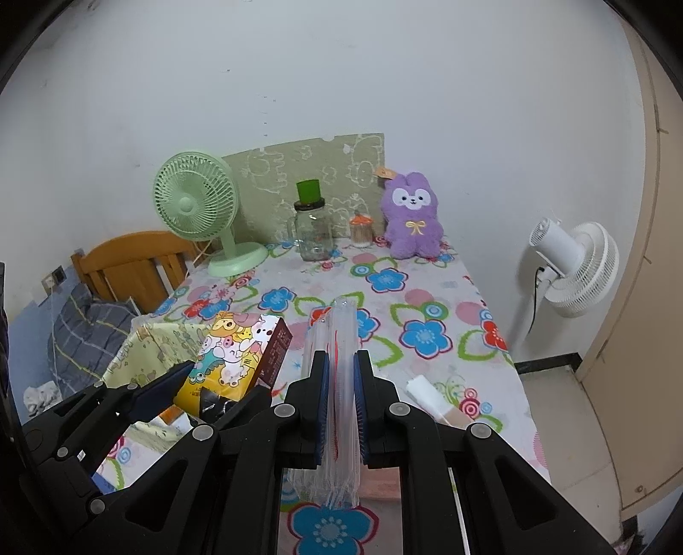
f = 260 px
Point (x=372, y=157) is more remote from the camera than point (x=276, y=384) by 268 mm.
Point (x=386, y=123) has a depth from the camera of 548 mm.
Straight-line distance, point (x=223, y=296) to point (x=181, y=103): 605 mm.
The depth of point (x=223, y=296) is 542 mm.
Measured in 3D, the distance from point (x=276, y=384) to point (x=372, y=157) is 566 mm.
